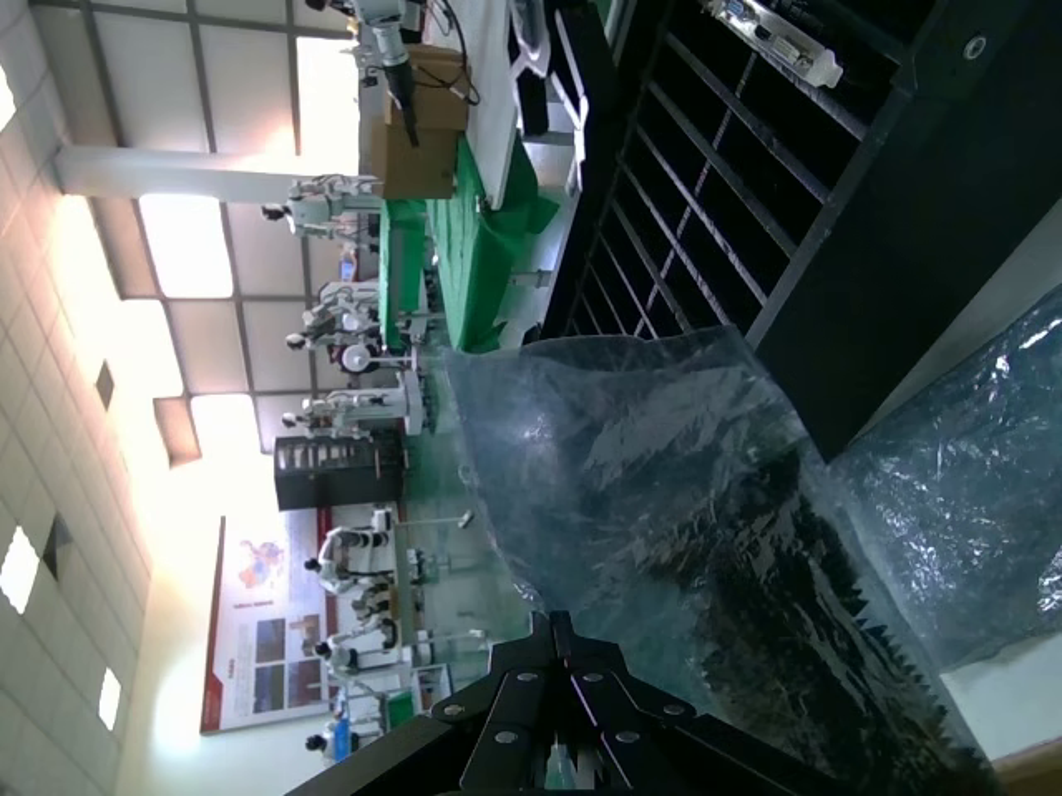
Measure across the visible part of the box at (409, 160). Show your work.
Physical size ≈ 25.8 cm
Opposite edges: (371, 157), (455, 165)
Apparent size = √((455 − 371)² + (165 − 157)²) = 84 px
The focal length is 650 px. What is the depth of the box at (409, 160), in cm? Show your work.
Depth = focal length × physical size / apparent size = 650 × 25.8 / 84 = 199.6 cm
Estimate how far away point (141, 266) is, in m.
6.67
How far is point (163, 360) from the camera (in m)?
7.53
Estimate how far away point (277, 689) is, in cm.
729.5
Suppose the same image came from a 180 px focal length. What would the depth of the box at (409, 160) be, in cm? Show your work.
Depth = focal length × physical size / apparent size = 180 × 25.8 / 84 = 55.3 cm
